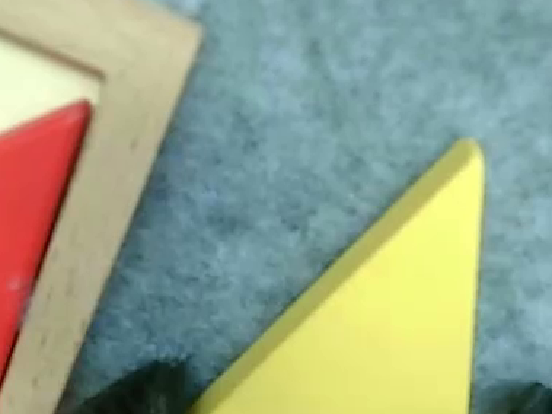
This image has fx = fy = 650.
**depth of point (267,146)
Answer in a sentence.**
From the viewpoint of this photo, point (267,146) is 0.098 m away.

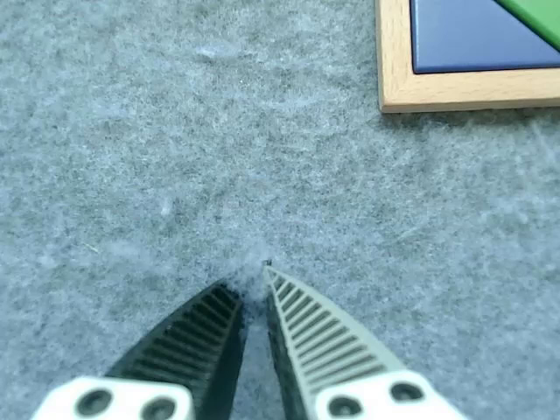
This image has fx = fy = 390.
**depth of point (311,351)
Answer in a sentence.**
From the viewpoint of this photo, point (311,351) is 0.090 m away.

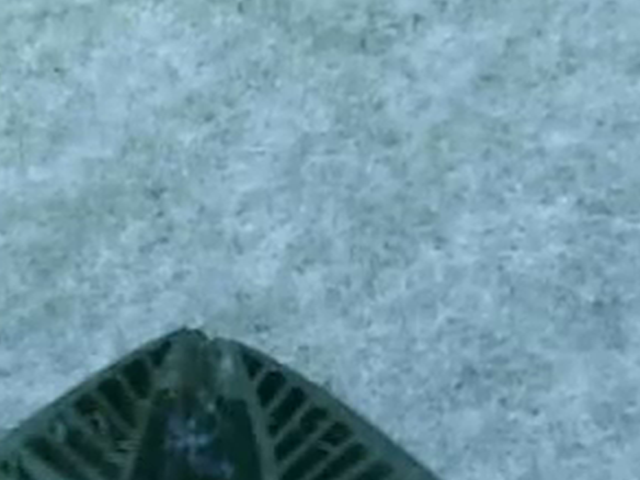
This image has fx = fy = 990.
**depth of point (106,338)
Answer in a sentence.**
From the viewpoint of this photo, point (106,338) is 0.151 m away.

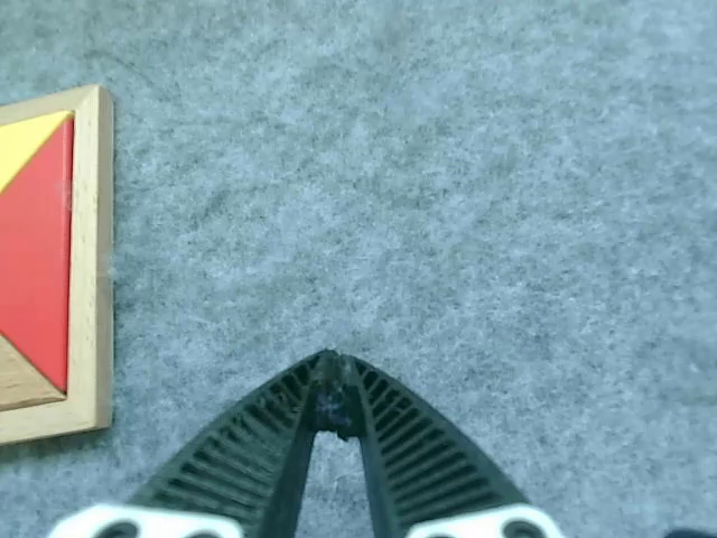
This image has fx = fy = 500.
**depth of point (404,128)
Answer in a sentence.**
From the viewpoint of this photo, point (404,128) is 0.165 m away.

